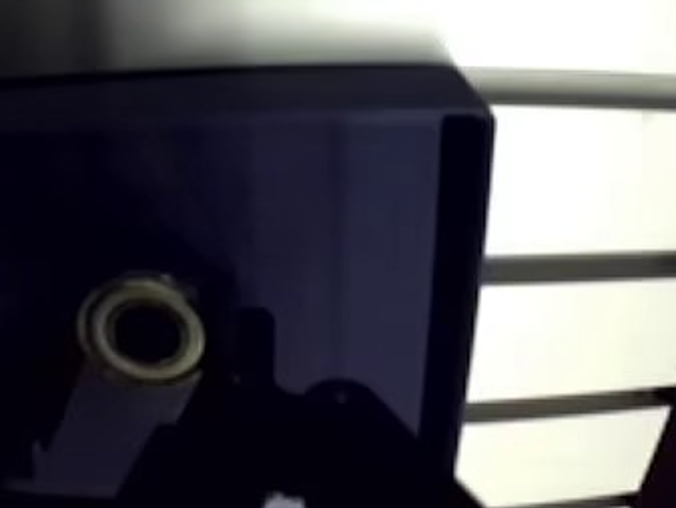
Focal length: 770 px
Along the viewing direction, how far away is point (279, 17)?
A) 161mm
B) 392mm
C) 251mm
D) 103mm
A
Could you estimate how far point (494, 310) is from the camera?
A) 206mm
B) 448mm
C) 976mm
A
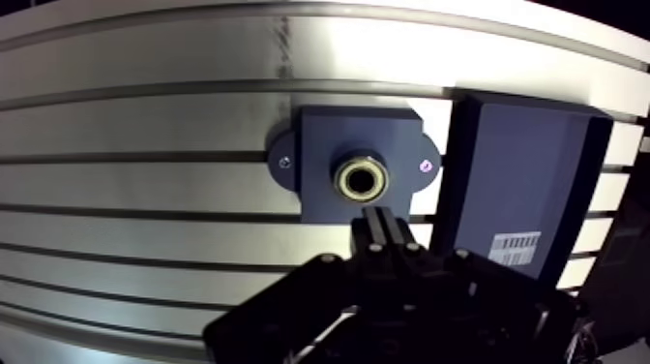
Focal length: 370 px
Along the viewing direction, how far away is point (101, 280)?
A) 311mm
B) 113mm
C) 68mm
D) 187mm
A
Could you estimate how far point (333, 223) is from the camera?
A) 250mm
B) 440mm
A
